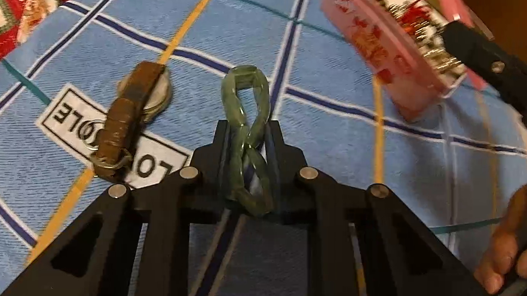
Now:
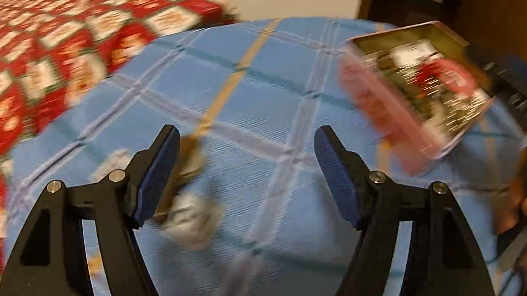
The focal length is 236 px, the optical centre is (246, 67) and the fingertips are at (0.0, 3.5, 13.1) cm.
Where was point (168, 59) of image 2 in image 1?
out of view
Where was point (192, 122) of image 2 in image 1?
[154, 48]
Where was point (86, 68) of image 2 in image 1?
[39, 2]
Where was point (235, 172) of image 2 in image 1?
[208, 107]
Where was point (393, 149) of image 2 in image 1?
[387, 88]
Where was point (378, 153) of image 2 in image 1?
[373, 90]
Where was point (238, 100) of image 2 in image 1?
[209, 23]
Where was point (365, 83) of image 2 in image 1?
[359, 12]
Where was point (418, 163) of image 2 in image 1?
[419, 103]
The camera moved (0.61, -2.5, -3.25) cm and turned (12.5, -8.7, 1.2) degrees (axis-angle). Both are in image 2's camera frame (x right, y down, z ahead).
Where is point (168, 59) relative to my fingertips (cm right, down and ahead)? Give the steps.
Same point in image 1: out of view, so can't triangulate
Depth by eye ~ 25.1 cm
Right of the camera ~ -8.6 cm
Down from the camera ~ -0.9 cm
Offset = (right, down, depth) - fingertips = (-8.6, -0.9, 25.1) - (0.0, 3.5, 13.1) = (-8.6, -4.4, 12.0) cm
If I closed now, would that point be between the fingertips? no
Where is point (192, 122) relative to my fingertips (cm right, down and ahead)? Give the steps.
Same point in image 1: (154, 48)
Lens distortion: too large to triangulate
Depth by eye ~ 19.4 cm
Right of the camera ~ -4.6 cm
Down from the camera ~ 4.7 cm
Offset = (right, down, depth) - fingertips = (-4.6, 4.7, 19.4) - (0.0, 3.5, 13.1) = (-4.6, 1.2, 6.3) cm
If I closed now, would that point be between the fingertips? no
